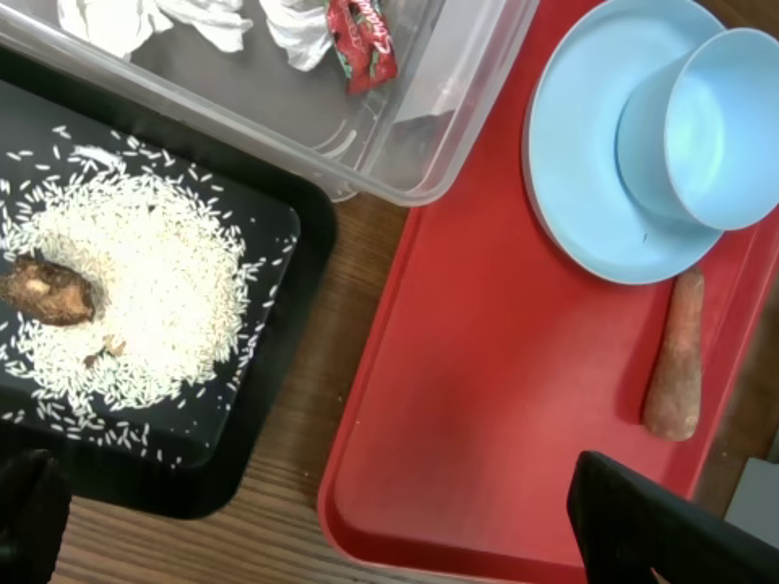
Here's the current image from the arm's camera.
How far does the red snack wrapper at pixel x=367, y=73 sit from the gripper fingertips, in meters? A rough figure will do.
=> approx. 0.23 m
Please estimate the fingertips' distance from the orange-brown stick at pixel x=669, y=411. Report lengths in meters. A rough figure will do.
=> approx. 0.37 m
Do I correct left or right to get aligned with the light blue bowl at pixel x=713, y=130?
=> right
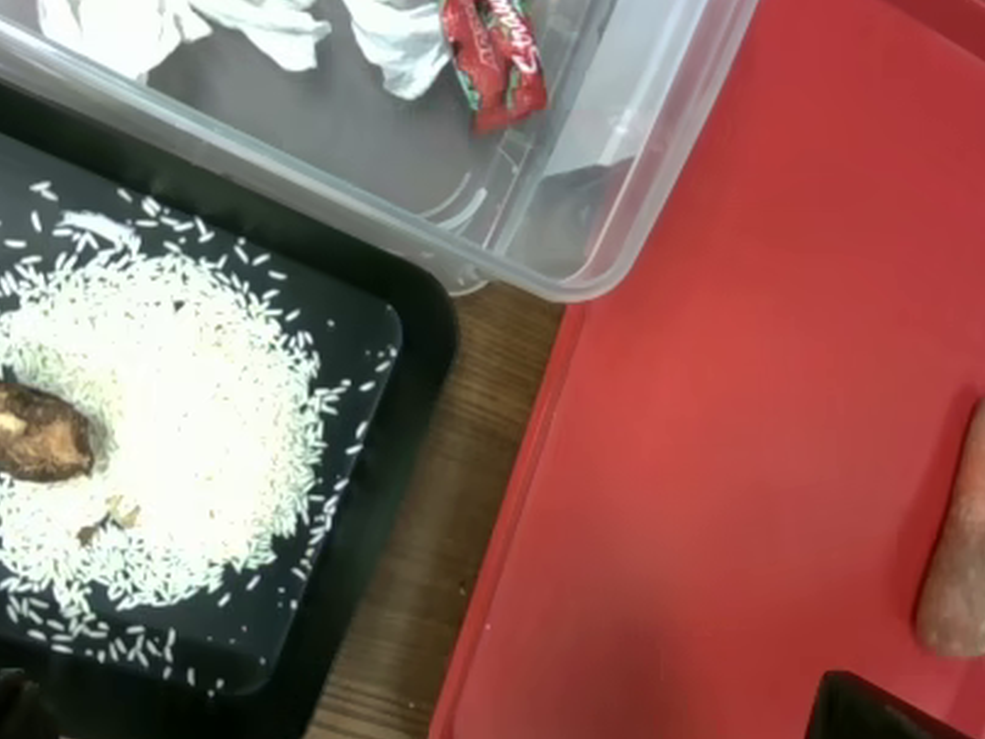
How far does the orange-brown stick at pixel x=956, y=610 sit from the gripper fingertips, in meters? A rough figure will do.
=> approx. 0.37 m
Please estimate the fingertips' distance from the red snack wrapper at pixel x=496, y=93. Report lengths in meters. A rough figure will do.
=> approx. 0.23 m
